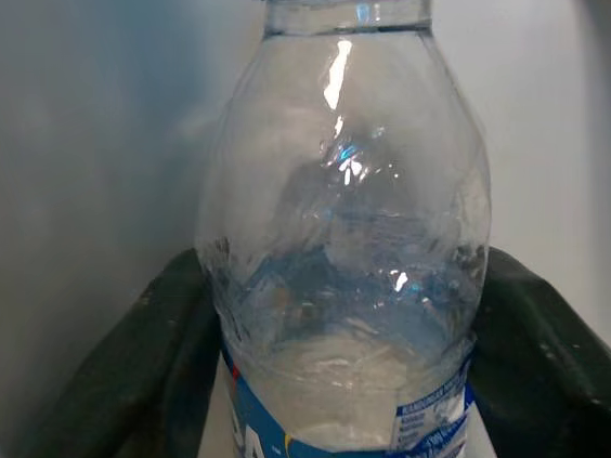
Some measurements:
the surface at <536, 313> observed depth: 6.6 centimeters
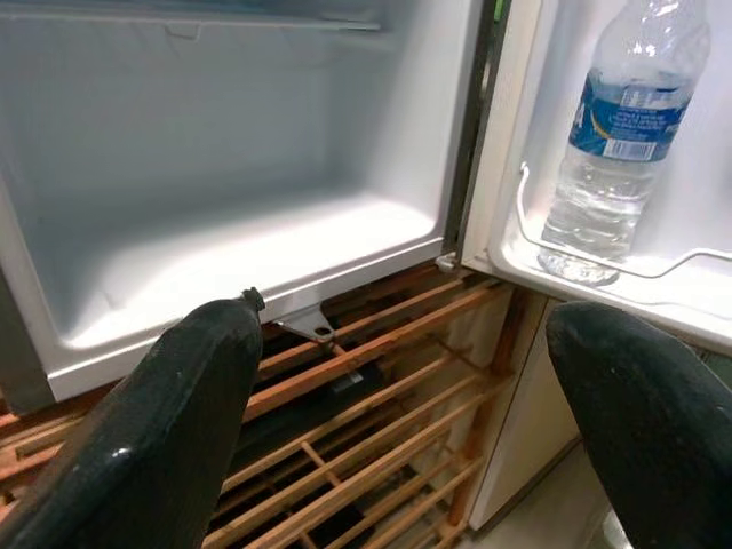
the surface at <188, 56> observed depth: 43.0 centimeters
